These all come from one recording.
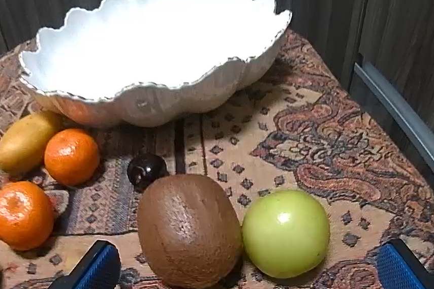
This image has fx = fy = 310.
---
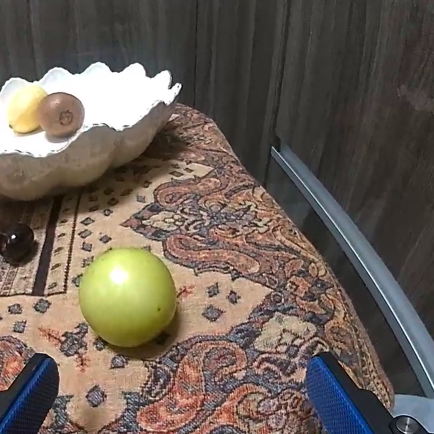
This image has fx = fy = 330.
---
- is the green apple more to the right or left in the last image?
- left
